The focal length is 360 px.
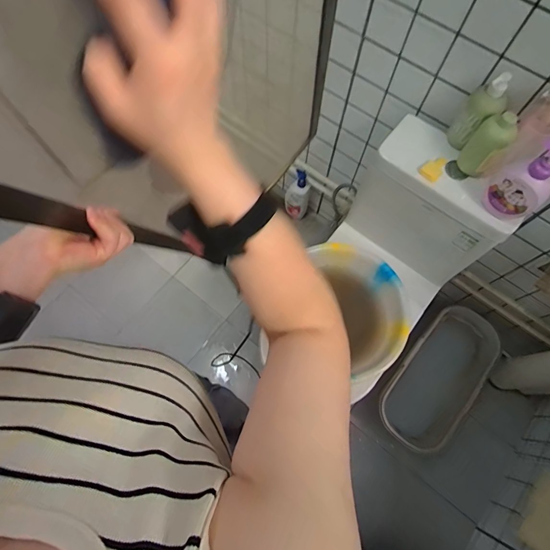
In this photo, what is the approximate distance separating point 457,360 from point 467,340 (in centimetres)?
8.4

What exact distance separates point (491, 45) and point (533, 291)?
76.0cm

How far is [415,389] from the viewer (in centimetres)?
147.7

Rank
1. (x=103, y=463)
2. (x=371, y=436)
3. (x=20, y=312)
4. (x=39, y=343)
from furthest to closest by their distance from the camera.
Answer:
(x=371, y=436) → (x=20, y=312) → (x=39, y=343) → (x=103, y=463)

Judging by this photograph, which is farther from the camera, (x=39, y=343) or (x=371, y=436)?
(x=371, y=436)

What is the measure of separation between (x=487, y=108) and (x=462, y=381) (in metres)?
0.932

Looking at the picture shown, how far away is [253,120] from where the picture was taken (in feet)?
4.326

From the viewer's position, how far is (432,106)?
88.6 cm

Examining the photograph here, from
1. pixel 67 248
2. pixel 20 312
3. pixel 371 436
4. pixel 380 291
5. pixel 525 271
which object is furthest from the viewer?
pixel 371 436

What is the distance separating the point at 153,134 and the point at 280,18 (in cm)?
91.7

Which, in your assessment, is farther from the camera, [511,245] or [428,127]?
[511,245]

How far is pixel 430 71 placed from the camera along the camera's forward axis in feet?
2.649

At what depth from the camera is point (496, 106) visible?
716 millimetres

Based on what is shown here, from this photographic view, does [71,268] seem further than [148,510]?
Yes

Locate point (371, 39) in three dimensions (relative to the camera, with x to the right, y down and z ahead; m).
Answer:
(0.225, -0.549, 0.837)

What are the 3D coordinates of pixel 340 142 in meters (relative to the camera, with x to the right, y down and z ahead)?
(0.216, -0.435, 1.179)

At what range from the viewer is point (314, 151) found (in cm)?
129.2

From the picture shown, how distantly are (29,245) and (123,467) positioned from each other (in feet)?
0.823

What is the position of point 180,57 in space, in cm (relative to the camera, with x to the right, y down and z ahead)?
(-5.8, -13.4, 22.1)

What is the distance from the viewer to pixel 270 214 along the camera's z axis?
31.1cm

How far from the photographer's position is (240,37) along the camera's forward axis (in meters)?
1.073

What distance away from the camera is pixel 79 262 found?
0.373 metres

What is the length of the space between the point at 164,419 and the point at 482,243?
81.3 centimetres
